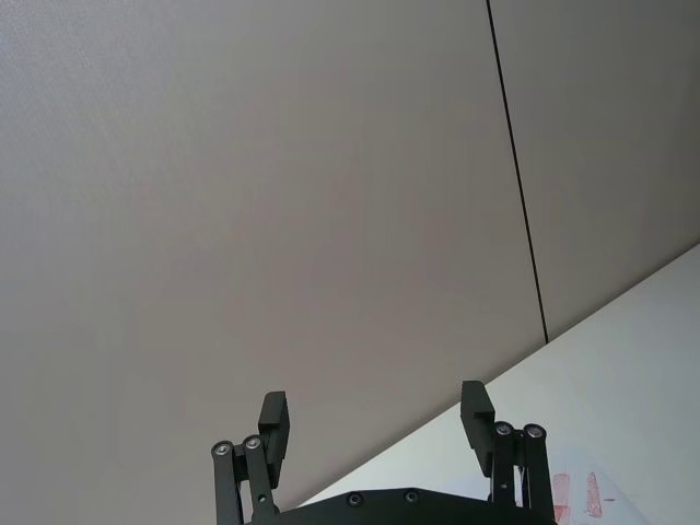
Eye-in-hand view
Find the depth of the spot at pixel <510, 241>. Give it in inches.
19.9
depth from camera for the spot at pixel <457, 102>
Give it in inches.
17.1
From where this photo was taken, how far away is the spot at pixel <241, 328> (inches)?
14.5
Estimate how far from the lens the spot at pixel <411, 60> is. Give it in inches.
15.7
